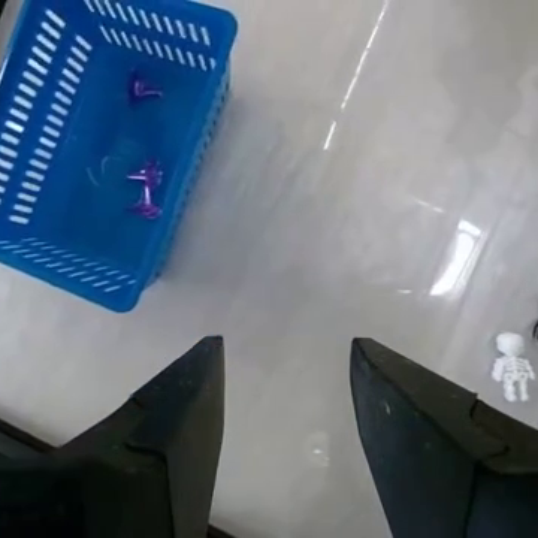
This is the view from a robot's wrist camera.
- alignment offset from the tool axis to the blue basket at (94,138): Left 102 millimetres, up 33 millimetres
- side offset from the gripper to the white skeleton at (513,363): Right 130 millimetres
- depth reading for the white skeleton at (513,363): 252 millimetres
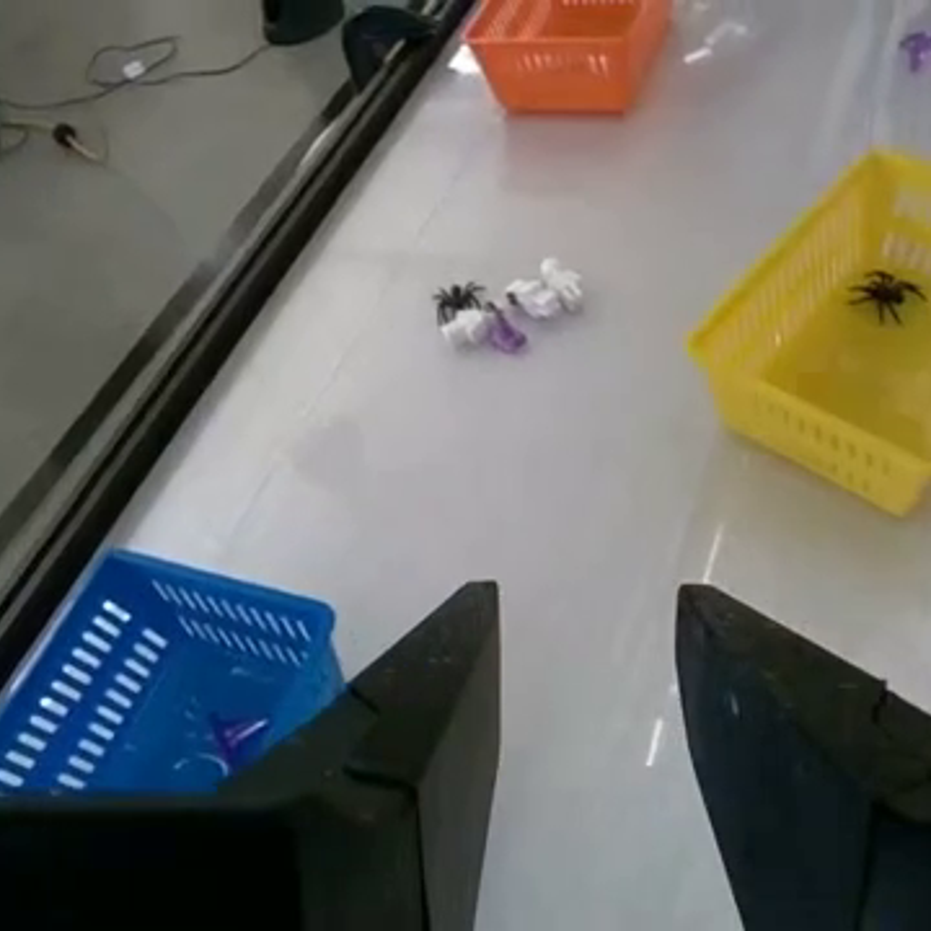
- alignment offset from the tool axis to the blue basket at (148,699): Left 167 millimetres, down 157 millimetres
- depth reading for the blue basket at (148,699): 357 millimetres
